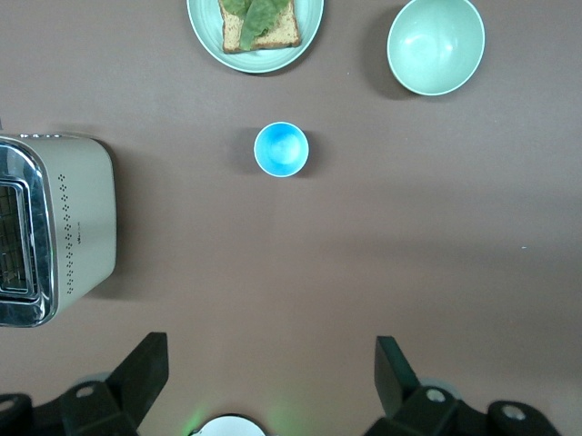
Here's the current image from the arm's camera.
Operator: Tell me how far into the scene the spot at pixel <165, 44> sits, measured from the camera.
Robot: 545 millimeters
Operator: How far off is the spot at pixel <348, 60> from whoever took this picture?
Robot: 545 millimeters
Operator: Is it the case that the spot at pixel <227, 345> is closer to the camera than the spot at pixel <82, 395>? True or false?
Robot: false
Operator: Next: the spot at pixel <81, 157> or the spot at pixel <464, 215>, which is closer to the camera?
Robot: the spot at pixel <81, 157>
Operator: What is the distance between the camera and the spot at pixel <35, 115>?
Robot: 574 millimeters
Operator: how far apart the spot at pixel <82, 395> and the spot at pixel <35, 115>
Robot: 636 millimeters
